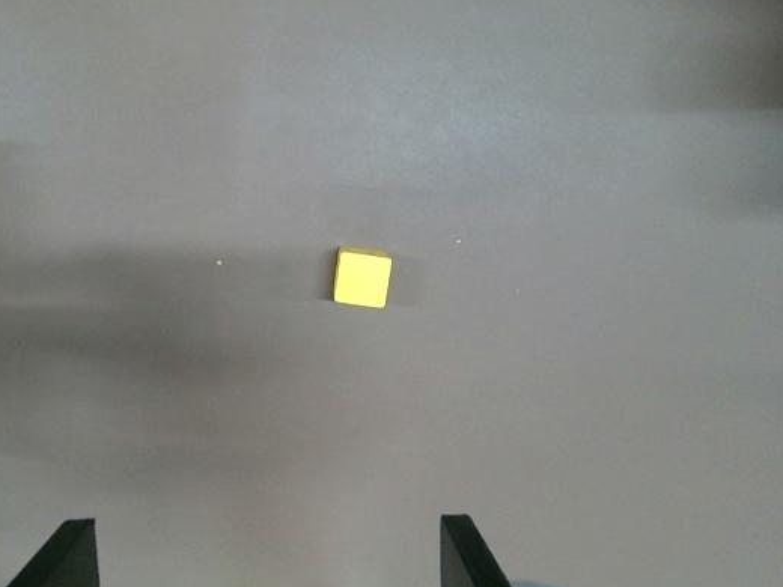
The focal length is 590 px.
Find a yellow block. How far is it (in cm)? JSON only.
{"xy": [362, 276], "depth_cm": 56.3}
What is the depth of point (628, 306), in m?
0.609
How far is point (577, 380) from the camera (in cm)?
63.1
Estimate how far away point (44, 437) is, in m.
0.668
